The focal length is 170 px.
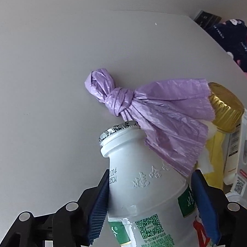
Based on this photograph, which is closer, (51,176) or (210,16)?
(51,176)

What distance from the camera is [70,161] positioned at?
152mm

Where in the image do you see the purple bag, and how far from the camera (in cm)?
(161, 118), 18.1 cm

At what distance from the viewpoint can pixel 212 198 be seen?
70 millimetres

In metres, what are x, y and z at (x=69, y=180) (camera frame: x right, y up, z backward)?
(-0.051, -0.051, -0.144)

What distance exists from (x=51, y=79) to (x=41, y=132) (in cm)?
7.1

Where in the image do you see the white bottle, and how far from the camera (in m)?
(153, 208), 0.080 m

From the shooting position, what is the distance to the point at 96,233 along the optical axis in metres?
0.07

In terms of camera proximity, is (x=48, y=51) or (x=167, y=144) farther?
(x=48, y=51)

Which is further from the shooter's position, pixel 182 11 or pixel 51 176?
pixel 182 11

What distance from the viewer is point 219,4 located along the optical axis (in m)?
0.43

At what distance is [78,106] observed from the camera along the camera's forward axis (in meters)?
0.18

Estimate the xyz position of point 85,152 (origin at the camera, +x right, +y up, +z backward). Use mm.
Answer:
(-37, -28, -161)

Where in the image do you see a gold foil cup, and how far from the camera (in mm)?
(226, 105), 197 mm

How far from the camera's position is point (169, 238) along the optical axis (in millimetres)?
74

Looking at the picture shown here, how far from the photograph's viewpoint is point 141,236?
0.08 m

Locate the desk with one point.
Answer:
[30,126]

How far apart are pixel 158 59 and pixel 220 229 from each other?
26.5cm

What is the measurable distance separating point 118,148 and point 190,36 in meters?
0.40

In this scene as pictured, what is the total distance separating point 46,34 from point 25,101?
0.13 metres

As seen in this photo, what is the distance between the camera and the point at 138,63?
0.25m
